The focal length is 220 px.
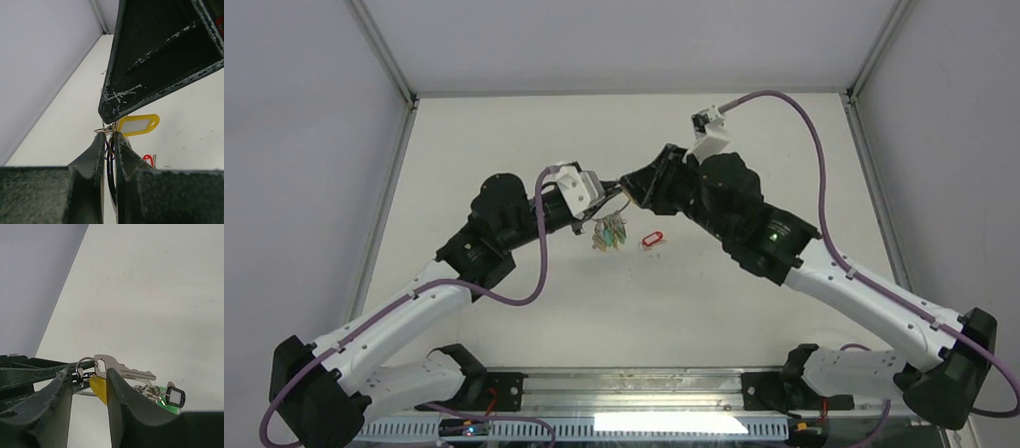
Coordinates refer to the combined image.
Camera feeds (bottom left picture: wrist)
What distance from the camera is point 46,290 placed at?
78.2 centimetres

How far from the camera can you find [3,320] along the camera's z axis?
686 millimetres

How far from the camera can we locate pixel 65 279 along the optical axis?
83.4 centimetres

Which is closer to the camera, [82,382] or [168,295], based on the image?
[82,382]

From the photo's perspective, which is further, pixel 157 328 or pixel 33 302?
pixel 33 302

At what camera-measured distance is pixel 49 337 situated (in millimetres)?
712

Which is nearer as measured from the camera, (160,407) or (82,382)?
(160,407)

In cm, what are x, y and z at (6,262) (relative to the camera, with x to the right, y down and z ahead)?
(-32.4, -22.4, 66.4)

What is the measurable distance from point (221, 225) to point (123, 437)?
0.529 metres

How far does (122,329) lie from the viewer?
0.540m

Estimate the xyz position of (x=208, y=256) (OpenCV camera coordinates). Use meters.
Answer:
(0.192, -0.160, 0.474)

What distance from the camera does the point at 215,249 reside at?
1.542ft

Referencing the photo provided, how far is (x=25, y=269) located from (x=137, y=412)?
0.742 meters

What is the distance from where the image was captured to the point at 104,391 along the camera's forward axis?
6.25 inches

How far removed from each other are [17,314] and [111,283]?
1.091 ft

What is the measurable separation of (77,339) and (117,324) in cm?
13.7

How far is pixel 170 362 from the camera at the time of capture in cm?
44.1
